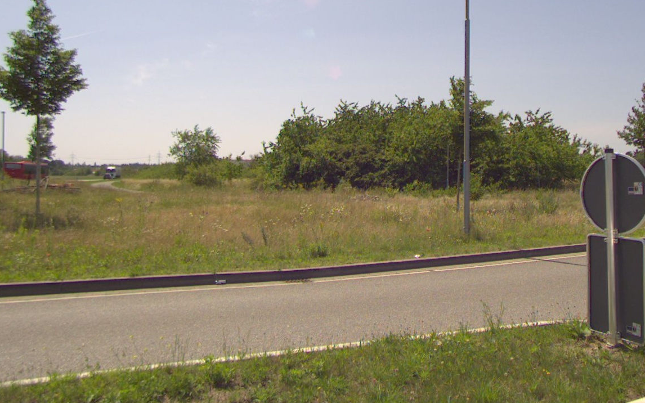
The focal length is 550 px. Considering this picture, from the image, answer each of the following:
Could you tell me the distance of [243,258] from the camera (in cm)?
907

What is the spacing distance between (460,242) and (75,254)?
674 centimetres

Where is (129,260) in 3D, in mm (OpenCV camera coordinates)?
(-2820, 827, 8445)

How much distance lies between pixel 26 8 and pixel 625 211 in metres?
13.8

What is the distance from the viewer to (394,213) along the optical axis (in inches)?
564

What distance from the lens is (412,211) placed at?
14388mm

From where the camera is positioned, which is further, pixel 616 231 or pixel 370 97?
pixel 370 97

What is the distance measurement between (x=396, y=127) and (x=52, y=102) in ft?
105

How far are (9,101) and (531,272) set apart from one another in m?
11.9

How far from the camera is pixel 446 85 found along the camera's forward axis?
17.9 meters

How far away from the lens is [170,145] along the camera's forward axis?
7091 centimetres

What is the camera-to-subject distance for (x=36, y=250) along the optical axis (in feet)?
31.1

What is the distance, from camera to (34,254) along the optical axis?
9118 mm

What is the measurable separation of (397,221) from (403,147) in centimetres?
3352

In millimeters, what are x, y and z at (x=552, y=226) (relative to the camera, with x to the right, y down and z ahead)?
(5403, 567, 12698)

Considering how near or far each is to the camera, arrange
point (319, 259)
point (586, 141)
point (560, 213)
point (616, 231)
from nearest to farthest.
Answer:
1. point (616, 231)
2. point (319, 259)
3. point (560, 213)
4. point (586, 141)

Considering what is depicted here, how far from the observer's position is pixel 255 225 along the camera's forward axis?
12553mm

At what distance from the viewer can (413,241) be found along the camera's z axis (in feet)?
35.5

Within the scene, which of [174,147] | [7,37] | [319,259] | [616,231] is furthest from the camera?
[174,147]

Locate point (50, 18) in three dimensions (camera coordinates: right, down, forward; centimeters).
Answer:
(-655, -428, 1368)

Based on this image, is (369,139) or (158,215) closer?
(158,215)

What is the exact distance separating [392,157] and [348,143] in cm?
410
